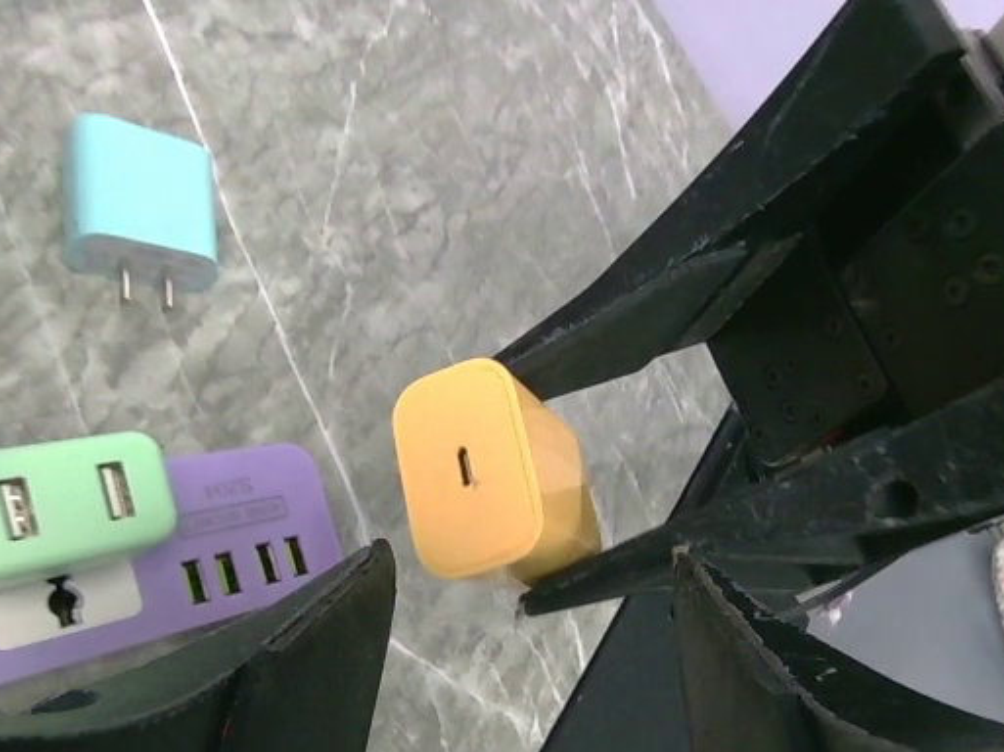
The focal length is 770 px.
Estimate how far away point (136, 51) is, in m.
0.28
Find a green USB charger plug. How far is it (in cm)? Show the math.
Position in the image: (61, 508)
Endpoints: (44, 444), (70, 572)
Size in pixels = √((70 - 44)² + (572 - 444)²) = 131 px
Actual size ≈ 2.7 cm
Distance from the camera = focal length × actual size / size in pixels = 770 × 2.7 / 131 = 15.9 cm
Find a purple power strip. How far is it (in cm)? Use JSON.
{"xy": [253, 508], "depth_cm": 23.2}
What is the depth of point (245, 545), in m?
0.23
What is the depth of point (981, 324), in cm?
14.2
